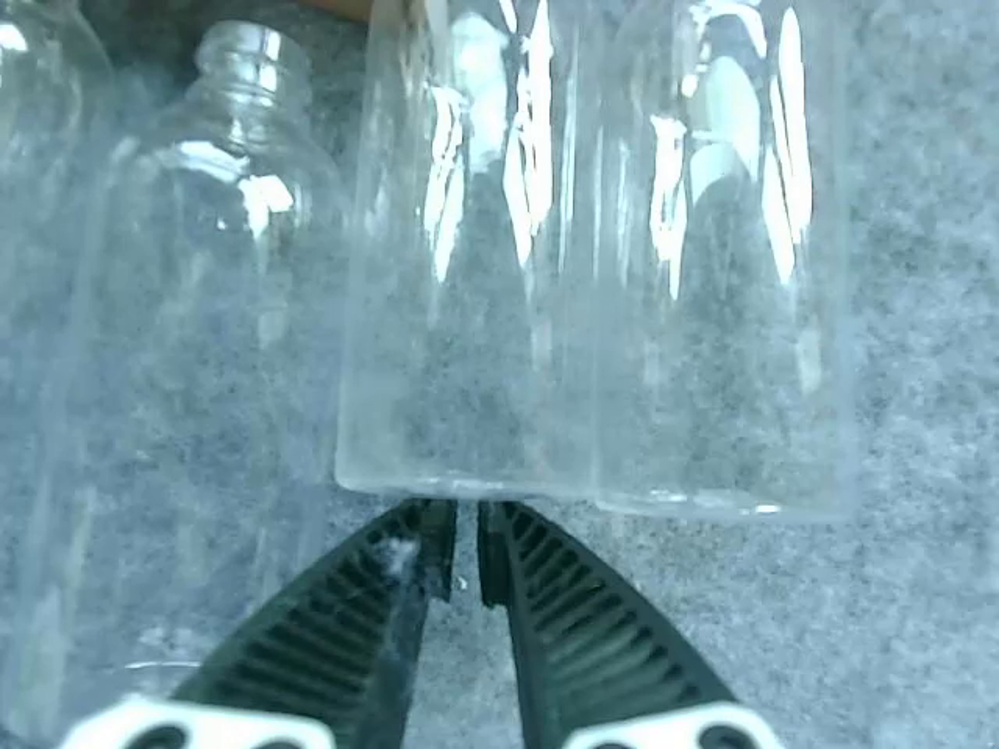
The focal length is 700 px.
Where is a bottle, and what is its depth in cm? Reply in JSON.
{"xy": [178, 507], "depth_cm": 13.0}
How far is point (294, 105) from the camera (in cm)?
14.1
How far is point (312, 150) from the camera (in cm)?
14.1
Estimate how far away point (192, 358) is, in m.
0.13
